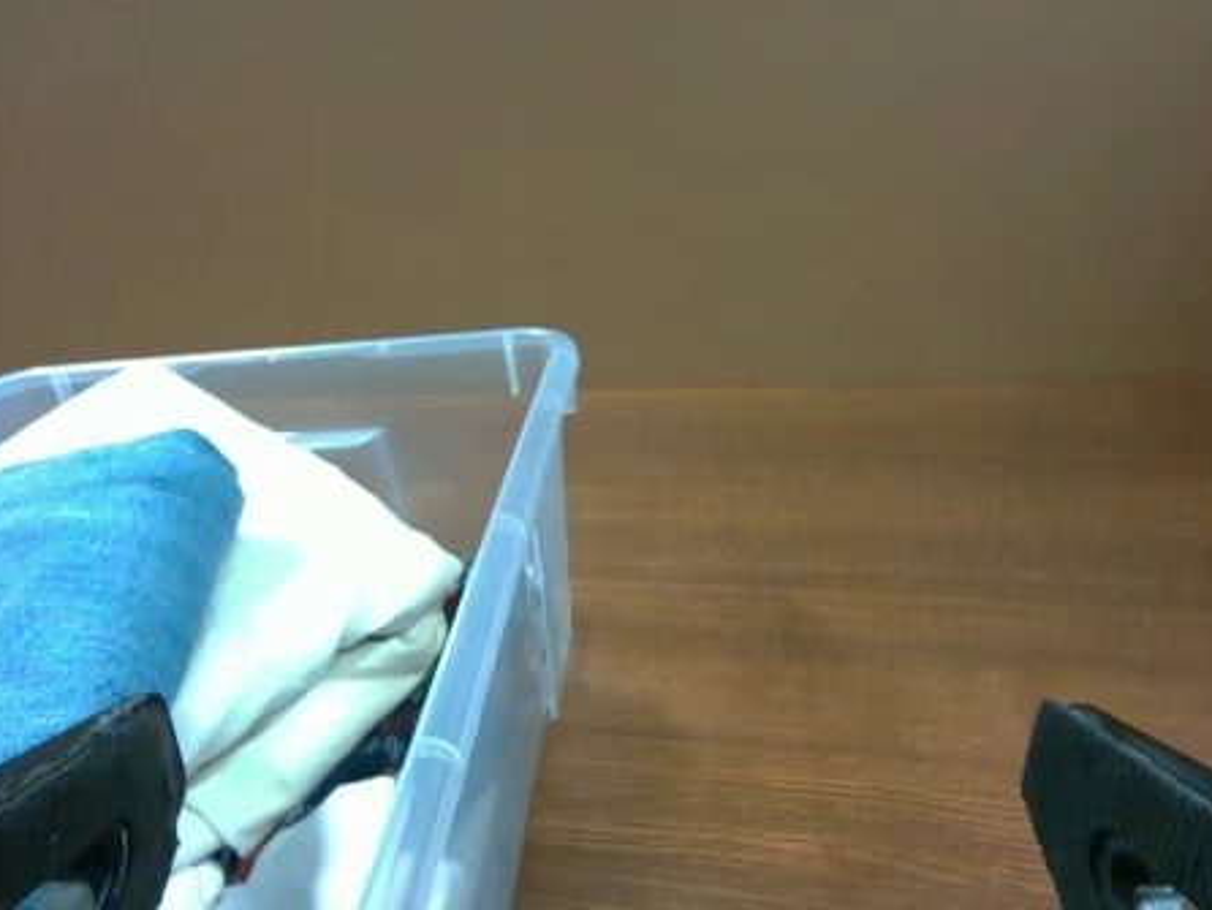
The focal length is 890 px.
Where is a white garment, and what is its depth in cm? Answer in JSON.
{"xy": [256, 783], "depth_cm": 24.9}
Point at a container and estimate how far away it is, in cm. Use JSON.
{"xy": [430, 411], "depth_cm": 38.6}
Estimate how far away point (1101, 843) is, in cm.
8.3
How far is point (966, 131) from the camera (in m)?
0.53
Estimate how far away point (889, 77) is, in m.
0.52
